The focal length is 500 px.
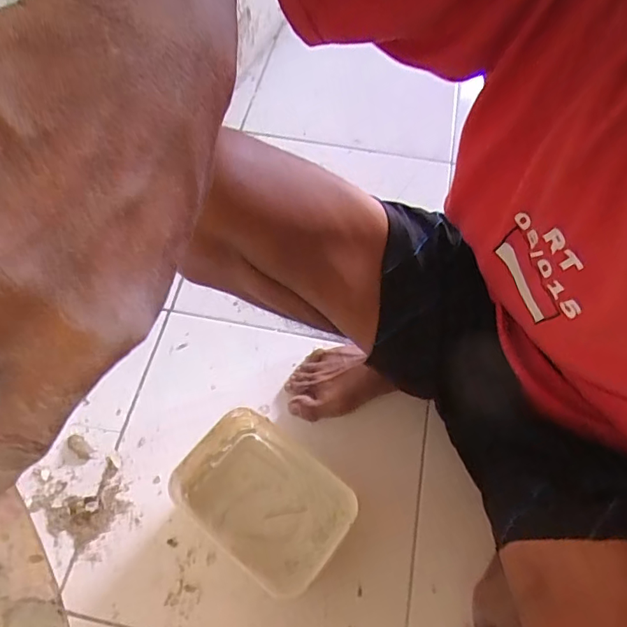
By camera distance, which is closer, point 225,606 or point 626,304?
point 626,304

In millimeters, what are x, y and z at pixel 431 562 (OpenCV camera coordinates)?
(143, 303, 604)

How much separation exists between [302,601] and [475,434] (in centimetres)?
28.2

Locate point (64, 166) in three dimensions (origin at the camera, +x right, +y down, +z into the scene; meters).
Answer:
(-0.054, -0.032, 0.108)

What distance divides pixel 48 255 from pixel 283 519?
587 mm

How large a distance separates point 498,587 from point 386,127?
0.82m

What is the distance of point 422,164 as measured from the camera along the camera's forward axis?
0.93 m

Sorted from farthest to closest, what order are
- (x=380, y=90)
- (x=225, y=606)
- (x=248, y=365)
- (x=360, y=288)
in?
(x=380, y=90) → (x=248, y=365) → (x=225, y=606) → (x=360, y=288)

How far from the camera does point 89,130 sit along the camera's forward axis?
0.366 feet

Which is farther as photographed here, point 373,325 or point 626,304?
point 373,325

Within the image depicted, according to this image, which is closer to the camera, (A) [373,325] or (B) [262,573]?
(A) [373,325]

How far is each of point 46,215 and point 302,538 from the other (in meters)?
0.59

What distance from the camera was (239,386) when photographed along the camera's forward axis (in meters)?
0.70

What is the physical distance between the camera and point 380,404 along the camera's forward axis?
74.7cm

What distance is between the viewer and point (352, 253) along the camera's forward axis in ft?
1.44

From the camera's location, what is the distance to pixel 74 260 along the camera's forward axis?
10.8 centimetres

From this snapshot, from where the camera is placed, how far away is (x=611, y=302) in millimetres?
269

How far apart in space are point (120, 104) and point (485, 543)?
2.115 ft

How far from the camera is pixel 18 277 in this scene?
102 mm

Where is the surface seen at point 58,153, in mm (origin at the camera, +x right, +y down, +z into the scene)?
(-55, -35, 108)

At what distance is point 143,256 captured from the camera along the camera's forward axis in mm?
119

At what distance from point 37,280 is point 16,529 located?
0.11m

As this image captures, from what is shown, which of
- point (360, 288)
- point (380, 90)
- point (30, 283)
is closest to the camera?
point (30, 283)
